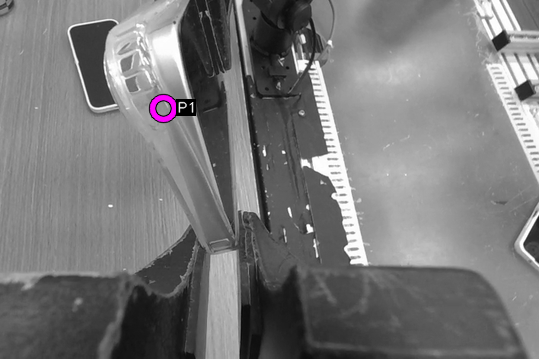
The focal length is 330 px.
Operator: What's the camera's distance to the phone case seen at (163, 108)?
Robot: 8 cm
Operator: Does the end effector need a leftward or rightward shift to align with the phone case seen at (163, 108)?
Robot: left
